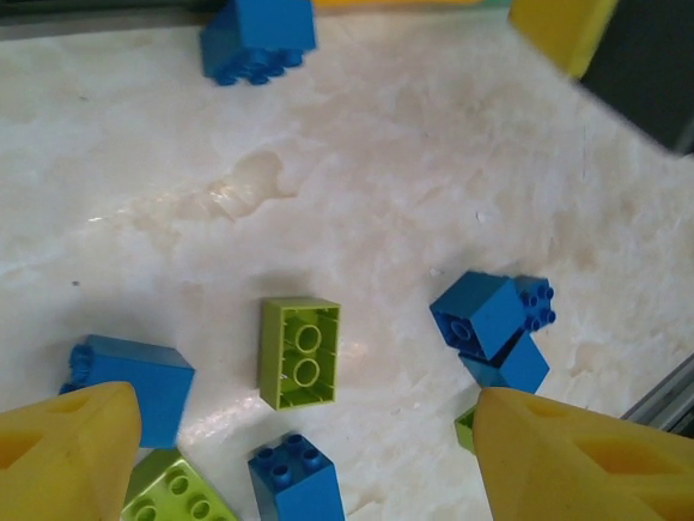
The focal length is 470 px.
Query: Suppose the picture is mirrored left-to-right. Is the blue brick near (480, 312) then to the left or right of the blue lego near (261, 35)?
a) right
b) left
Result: b)
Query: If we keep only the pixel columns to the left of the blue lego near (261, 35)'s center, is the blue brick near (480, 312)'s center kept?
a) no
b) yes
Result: a)
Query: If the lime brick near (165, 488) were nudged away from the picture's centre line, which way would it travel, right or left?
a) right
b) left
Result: b)
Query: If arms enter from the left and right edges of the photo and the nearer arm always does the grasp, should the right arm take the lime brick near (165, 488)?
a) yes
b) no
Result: b)
